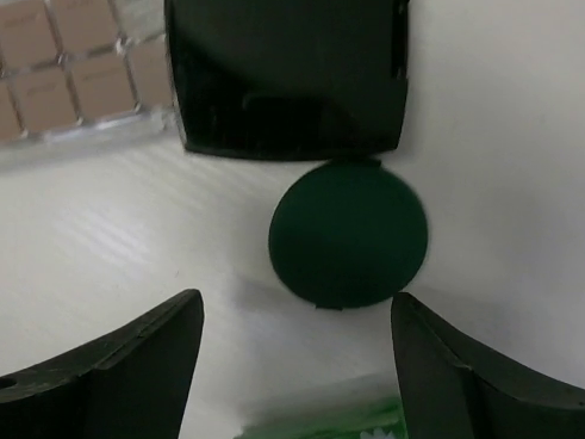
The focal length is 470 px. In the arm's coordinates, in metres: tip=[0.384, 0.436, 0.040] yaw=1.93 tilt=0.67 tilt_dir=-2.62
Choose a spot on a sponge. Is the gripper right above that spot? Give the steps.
Sponge: pixel (348, 235)
Where the gripper would land: (299, 292)
Offset right in the picture ≈ 0.016 m
Offset up in the picture ≈ 0.020 m
Picture right, in the arm's axes = (cos(yaw), sin(yaw)) = (cos(1.93), sin(1.93)) = (-0.352, 0.936)
Picture up, in the arm's axes = (-sin(yaw), cos(yaw)) = (-0.936, -0.352)
Move = offset right × picture right + offset up × picture up = 0.016 × (-0.352, 0.936) + 0.020 × (-0.936, -0.352) = (-0.024, 0.008) m
Goal = tip + move = (0.384, 0.436) + (-0.024, 0.008) = (0.360, 0.444) m
Length of the move = √((-0.024)² + 0.008²) = 0.025 m
Lined up (within 0.02 m)? 0.025 ≥ 0.02, so no
